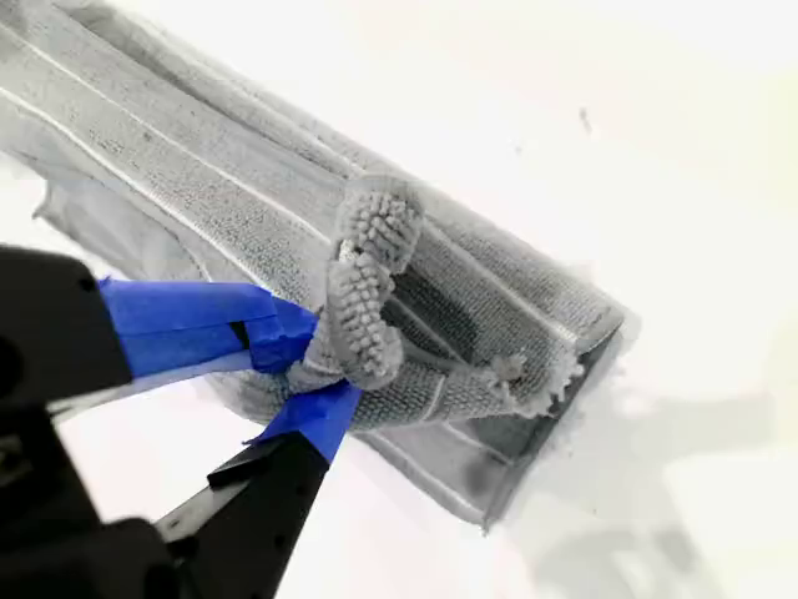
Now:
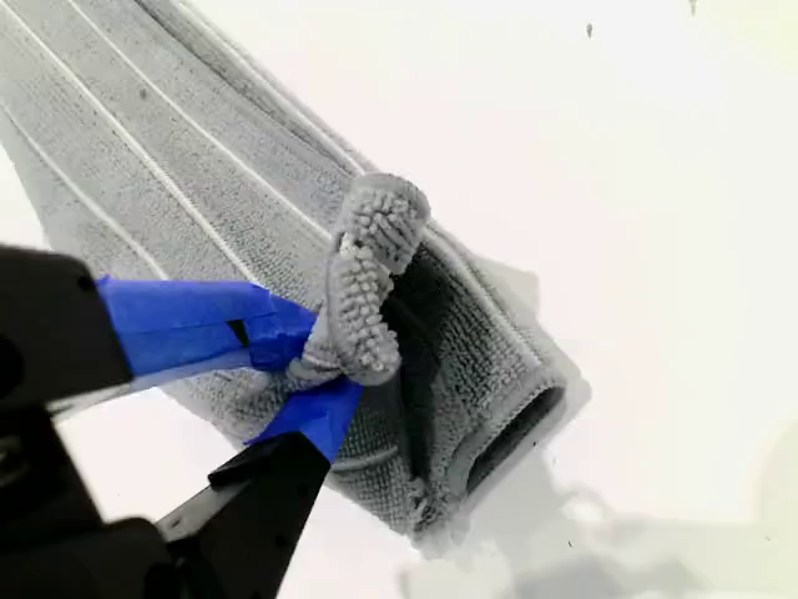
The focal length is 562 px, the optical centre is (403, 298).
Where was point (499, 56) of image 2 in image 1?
[460, 182]
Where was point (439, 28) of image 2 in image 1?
[408, 165]
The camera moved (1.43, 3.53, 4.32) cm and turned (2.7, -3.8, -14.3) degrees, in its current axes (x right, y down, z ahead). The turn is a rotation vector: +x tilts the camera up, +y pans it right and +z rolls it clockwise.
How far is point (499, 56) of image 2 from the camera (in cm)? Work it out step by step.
Same point in image 1: (460, 182)
Lens distortion: small
Without the rotation = (460, 182) rotated by (-2.7, 3.8, 14.3) degrees = (521, 230)
Parallax in y = 230 - 56 = 174 px
Pixels from centre = 230 - 298 = -68 px
Depth = (focal length · move down - pixels from centre · move ahead) / parallax = (562 · 3.53 - (-68) · 4.32) / 174 = (1983.86 - (-293.76)) / 174 = 2277.62 / 174 = 13.1 cm
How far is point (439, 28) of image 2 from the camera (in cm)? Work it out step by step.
Same point in image 1: (408, 165)
Lens distortion: small
Without the rotation = (408, 165) rotated by (-2.7, 3.8, 14.3) degrees = (474, 202)
Parallax in y = 202 - 28 = 174 px
Pixels from centre = 202 - 298 = -96 px
Depth = (focal length · move down - pixels from centre · move ahead) / parallax = (562 · 3.53 - (-96) · 4.32) / 174 = (1983.86 - (-414.72)) / 174 = 2398.58 / 174 = 13.8 cm
